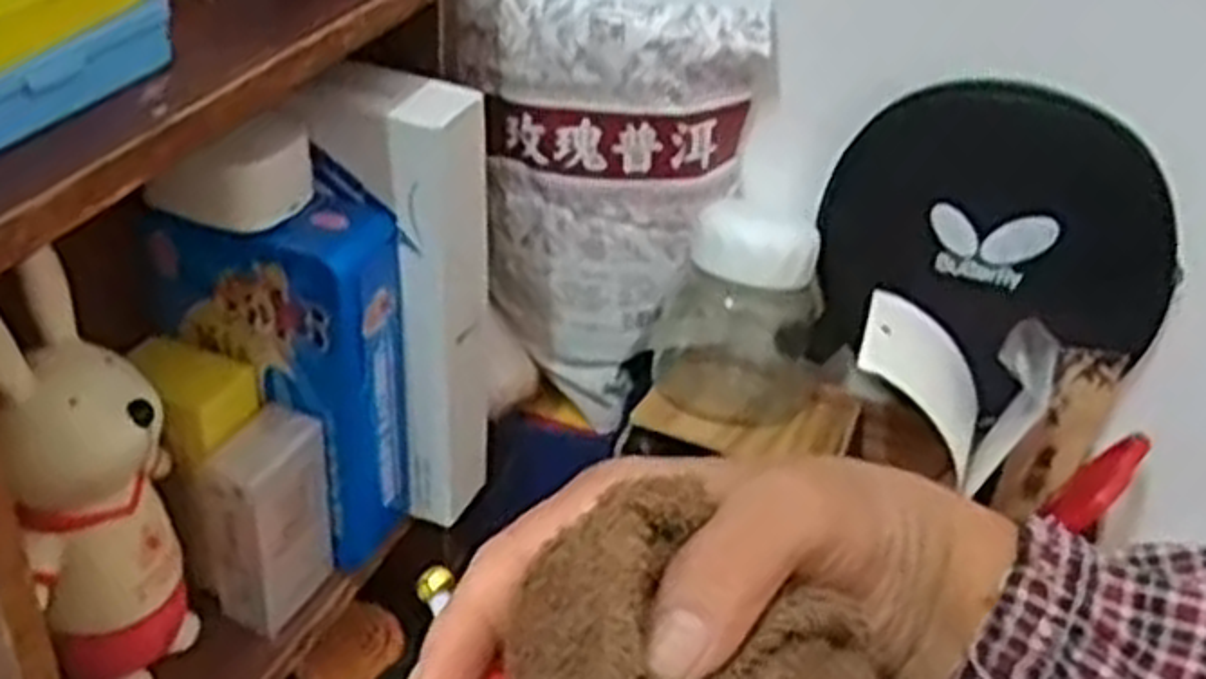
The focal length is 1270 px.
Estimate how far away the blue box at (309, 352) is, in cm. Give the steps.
Edges: (158, 178), (403, 518)
True span ≈ 20.0 cm
Apparent span = sqrt((403 - 158)^2 + (518 - 178)^2) = 419 px
Distance from the camera = focal length * true span / apparent span = 1270 * 20.0 / 419 = 60.6 cm
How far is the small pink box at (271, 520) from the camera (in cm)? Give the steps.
Edges: (254, 417), (276, 636)
True span ≈ 10.3 cm
Apparent span = sqrt((276 - 254)^2 + (636 - 417)^2) = 220 px
Distance from the camera = focal length * true span / apparent span = 1270 * 10.3 / 220 = 59.5 cm
